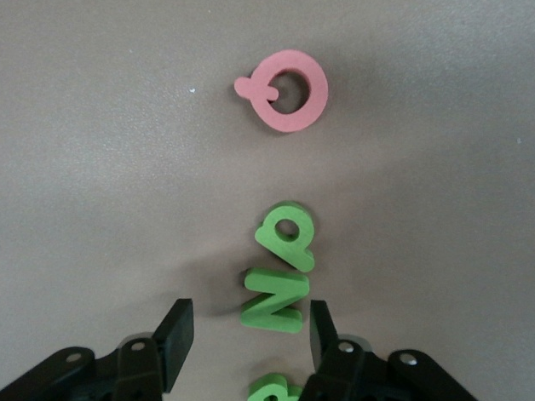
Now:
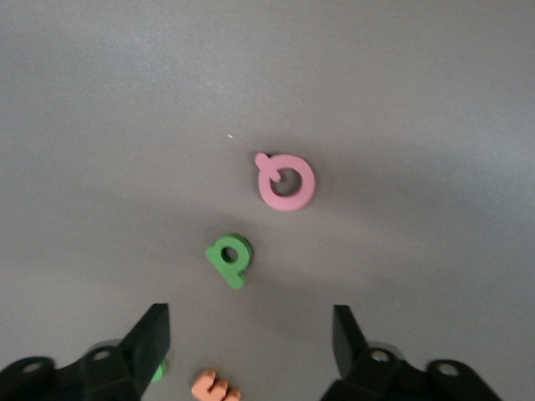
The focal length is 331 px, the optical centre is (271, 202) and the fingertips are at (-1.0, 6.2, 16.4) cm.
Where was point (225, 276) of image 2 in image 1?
[289, 260]
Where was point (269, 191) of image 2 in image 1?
[275, 115]
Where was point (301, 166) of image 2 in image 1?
[293, 58]
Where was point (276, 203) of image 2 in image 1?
[293, 123]
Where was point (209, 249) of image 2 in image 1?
[258, 230]
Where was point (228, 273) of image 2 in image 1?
[292, 255]
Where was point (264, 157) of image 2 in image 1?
[244, 80]
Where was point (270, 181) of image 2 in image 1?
[270, 103]
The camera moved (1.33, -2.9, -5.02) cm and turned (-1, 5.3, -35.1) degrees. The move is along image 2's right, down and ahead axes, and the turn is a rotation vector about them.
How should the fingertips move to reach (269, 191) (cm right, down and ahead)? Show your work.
Match in image 1: (275, 115)
Lens distortion: small
With the camera's turn undone = (275, 115) rotated by (1, -5.3, 35.1) degrees = (297, 119)
Disparity in y = 119 - 191 = -72 px
Pixels from centre = 119 - 202 = -83 px
Depth = (focal length · move down - pixels from centre · move ahead) / disparity = (331 · (-2.9) - (-83) · (-5.02)) / (-72) = (-959.9 - 416.66) / (-72) = -1376.56 / (-72) = 19.1 cm
Right of the camera = (x - centre x) · depth / focal length = (269 - 271) · 19.1 / 331 = -0.1 cm
Down from the camera = (y - centre y) · depth / focal length = (191 - 202) · 19.1 / 331 = -0.6 cm
From the fingertips = (right, down, depth) - fingertips = (-0.1, -0.6, 19.1) - (-1.0, 6.2, 16.4) = (0.9, -6.8, 2.7) cm
If I closed now, would that point be between the fingertips? no
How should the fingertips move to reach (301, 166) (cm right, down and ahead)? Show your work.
Match in image 1: (293, 58)
Lens distortion: small
With the camera's turn undone = (293, 58) rotated by (1, -5.3, 35.1) degrees = (344, 83)
Disparity in y = 83 - 166 = -83 px
Pixels from centre = 83 - 202 = -119 px
Depth = (focal length · move down - pixels from centre · move ahead) / disparity = (331 · (-2.9) - (-119) · (-5.02)) / (-83) = (-959.9 - 597.38) / (-83) = -1557.28 / (-83) = 18.8 cm
Right of the camera = (x - centre x) · depth / focal length = (301 - 271) · 18.8 / 331 = 1.7 cm
Down from the camera = (y - centre y) · depth / focal length = (166 - 202) · 18.8 / 331 = -2.0 cm
From the fingertips = (right, down, depth) - fingertips = (1.7, -2.0, 18.8) - (-1.0, 6.2, 16.4) = (2.7, -8.2, 2.4) cm
If I closed now, would that point be between the fingertips? no
